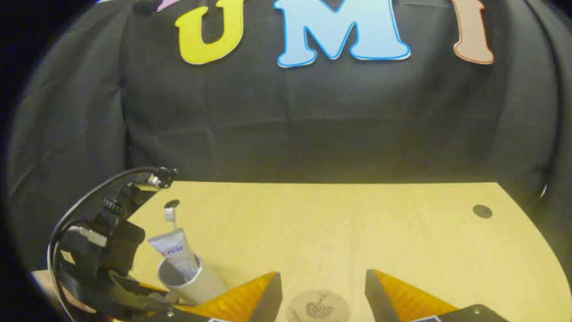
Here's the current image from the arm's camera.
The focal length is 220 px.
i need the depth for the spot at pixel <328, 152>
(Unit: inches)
Approx. 24.0 inches
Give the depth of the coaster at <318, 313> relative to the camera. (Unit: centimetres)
Approx. 21.8 centimetres
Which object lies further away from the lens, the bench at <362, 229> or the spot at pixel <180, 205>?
The spot at pixel <180, 205>
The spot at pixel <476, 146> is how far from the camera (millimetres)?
Approx. 423 millimetres
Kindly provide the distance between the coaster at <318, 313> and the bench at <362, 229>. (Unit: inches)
Approx. 8.6 inches
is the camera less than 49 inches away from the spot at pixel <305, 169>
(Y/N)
Y
